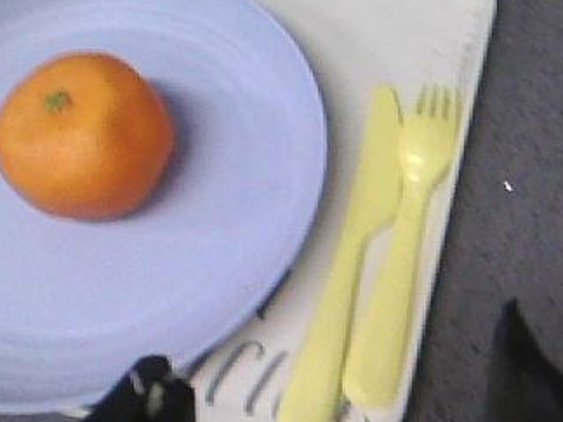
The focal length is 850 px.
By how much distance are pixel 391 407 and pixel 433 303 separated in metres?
0.05

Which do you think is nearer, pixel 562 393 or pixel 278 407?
pixel 562 393

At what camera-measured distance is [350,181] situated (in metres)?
0.38

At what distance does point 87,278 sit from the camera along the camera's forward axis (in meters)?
0.38

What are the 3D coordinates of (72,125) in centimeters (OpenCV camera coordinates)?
(-8.1, -3.3, 33.6)

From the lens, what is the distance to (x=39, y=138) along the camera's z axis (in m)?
0.34

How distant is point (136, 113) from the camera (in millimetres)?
345

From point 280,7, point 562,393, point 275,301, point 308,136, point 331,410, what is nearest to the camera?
point 562,393

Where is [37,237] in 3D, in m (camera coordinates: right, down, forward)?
(-0.109, 0.011, 0.390)

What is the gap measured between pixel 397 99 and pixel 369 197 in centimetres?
5.3

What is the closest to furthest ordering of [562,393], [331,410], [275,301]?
[562,393]
[331,410]
[275,301]

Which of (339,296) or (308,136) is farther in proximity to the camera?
(308,136)

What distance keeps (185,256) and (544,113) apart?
17.6 cm

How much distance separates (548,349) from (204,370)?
14.0 cm

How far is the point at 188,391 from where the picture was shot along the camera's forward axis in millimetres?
102

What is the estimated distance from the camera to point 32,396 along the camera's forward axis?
0.35m

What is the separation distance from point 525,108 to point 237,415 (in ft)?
0.62

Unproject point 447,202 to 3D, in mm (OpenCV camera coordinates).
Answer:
(71, -4, 361)

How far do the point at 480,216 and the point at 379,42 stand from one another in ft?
0.33

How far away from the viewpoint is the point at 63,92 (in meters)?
0.34

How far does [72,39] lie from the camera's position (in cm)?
43.1

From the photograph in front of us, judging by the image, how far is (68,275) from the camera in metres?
0.38
